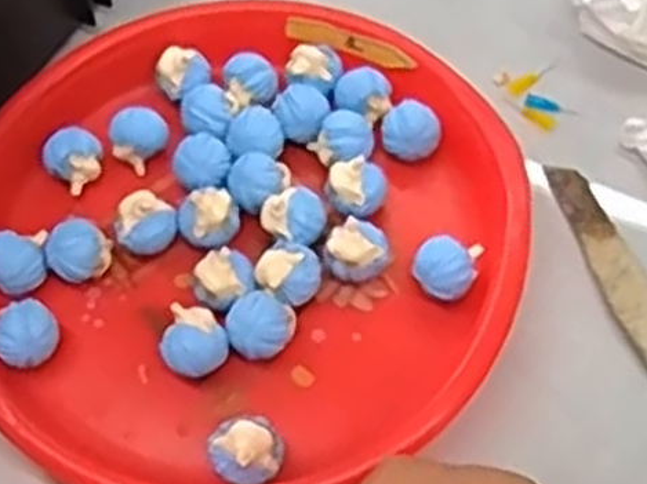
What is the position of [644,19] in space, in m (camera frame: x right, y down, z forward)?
(0.159, -0.110, 0.529)

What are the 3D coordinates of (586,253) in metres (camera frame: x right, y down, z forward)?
(0.118, 0.005, 0.487)

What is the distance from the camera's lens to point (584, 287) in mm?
477

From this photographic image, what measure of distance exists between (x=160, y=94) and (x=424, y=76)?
0.441 ft

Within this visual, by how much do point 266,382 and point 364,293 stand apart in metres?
0.060

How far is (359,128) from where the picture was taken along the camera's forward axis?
1.667ft

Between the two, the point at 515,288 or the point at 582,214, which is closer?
the point at 515,288

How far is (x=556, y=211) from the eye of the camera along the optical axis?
49.8cm

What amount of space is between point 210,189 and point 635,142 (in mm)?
203

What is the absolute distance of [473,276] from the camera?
18.43 inches

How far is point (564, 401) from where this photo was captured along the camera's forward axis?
18.05 inches

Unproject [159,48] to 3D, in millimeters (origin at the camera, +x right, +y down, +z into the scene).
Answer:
(-83, -97, 539)

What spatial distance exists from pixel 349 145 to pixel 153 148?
95mm

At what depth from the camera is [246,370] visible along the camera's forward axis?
46.4 cm

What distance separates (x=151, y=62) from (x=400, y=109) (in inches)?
5.14

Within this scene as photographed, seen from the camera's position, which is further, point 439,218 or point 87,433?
point 439,218

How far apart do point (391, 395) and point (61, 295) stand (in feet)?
0.499

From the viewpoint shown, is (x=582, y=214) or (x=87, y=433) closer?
(x=87, y=433)

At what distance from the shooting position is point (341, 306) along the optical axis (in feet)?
1.582

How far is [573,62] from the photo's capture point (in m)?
0.548

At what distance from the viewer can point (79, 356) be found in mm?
471
